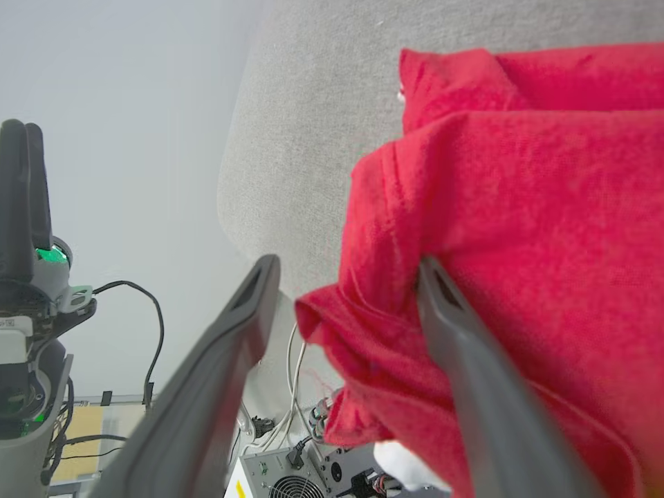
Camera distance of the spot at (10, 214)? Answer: Close to 185 mm.
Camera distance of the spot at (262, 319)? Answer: Close to 88 mm.
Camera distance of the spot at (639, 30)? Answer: Close to 98 mm.
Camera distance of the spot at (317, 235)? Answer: Close to 246 mm.
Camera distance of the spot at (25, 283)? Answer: Close to 192 mm.
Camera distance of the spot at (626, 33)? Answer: Close to 101 mm.
